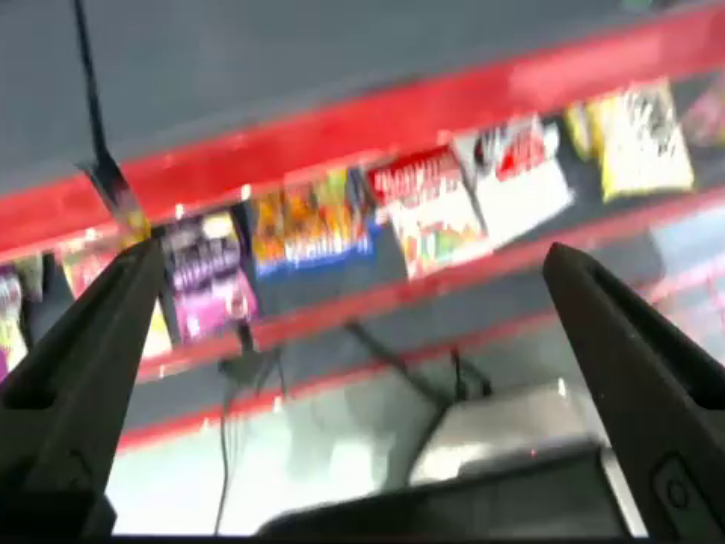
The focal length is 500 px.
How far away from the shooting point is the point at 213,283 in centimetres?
63.2

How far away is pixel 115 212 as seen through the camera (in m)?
0.276

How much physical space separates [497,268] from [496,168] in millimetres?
135

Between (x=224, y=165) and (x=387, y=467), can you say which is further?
(x=387, y=467)

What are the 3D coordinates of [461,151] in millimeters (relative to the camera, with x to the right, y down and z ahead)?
(130, -159, 678)

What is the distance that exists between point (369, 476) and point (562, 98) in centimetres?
89.5

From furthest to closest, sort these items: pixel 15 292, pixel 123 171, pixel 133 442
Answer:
pixel 133 442, pixel 15 292, pixel 123 171

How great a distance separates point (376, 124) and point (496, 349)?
36.19 inches

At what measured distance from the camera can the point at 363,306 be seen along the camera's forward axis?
0.667 metres

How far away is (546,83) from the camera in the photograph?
299mm

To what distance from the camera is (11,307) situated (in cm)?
61.1

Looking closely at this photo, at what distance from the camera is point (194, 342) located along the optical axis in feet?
2.038

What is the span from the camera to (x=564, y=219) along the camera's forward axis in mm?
704

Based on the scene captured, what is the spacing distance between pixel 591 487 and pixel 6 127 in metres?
0.394

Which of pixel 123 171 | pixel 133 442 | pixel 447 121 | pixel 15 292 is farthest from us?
pixel 133 442

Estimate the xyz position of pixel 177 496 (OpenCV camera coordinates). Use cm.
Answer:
(-38.2, 46.4, 97.8)

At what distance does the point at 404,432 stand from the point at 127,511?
59.7 centimetres

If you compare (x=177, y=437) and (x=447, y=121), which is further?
(x=177, y=437)

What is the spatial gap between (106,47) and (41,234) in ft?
0.386

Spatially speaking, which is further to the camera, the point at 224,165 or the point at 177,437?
the point at 177,437

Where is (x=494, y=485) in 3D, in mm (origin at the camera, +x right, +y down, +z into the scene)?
(79, 129, 301)

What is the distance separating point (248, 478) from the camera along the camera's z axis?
1.002 meters

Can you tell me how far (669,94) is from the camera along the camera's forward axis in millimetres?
753
